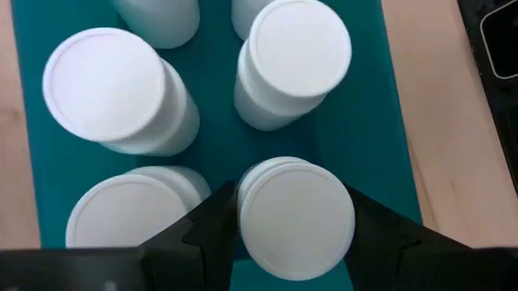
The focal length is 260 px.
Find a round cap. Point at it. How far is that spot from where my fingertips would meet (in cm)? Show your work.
Where the fingertips would meet: pixel (285, 193), depth ≈ 11.0 cm
Round cap: pixel (103, 73), depth ≈ 7.5 cm
Ahead = object depth - fingertip depth = 7.5 - 11.0 = -3.5 cm
Right of the fingertips ≈ -5.6 cm
Down from the fingertips ≈ -4.0 cm
Total distance = √(ahead² + right² + down²) = √((-3.5)² + (-5.6)² + (-4.0)²) = 7.7 cm
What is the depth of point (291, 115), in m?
0.105
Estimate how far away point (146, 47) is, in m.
0.077
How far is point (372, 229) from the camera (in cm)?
7.1
